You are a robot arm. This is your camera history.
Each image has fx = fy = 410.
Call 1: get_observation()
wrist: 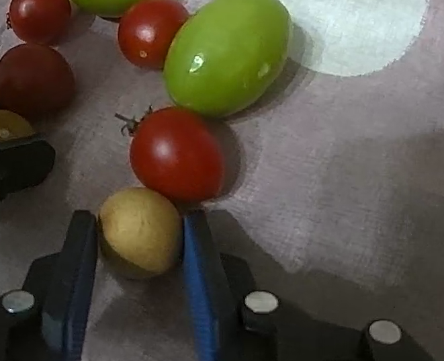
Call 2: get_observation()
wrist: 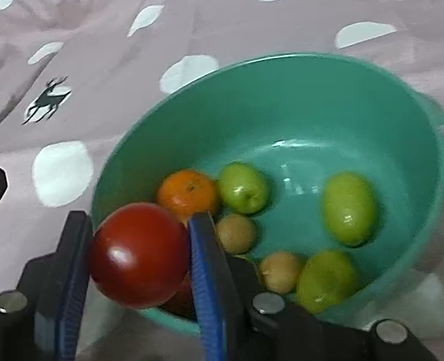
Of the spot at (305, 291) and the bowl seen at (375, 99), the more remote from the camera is the bowl seen at (375, 99).
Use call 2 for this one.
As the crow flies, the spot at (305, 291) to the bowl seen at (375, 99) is 5 inches.
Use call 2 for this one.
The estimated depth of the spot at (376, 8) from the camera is 17 inches.
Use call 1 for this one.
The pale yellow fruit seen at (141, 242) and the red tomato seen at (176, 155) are 1 inch apart.
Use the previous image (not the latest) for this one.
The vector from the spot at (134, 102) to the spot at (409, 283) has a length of 5 inches.
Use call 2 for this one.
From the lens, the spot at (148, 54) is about 20 inches away.
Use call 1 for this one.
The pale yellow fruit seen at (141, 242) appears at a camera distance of 4 inches.
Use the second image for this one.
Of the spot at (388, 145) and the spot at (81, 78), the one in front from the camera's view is the spot at (388, 145).
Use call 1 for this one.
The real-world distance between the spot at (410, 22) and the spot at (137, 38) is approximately 4 inches.
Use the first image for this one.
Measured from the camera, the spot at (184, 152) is 5 inches away.
